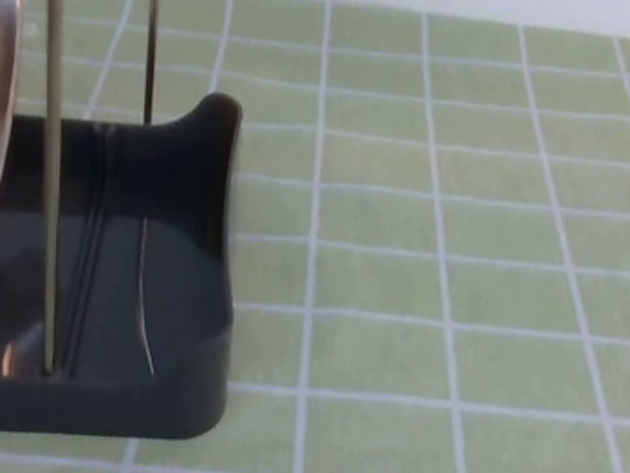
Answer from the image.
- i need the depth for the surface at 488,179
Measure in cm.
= 47.5
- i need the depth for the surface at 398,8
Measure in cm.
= 59.6
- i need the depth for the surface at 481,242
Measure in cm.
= 43.7
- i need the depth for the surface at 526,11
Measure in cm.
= 59.6
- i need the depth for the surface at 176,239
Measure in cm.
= 41.4
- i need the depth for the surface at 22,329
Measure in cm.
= 36.6
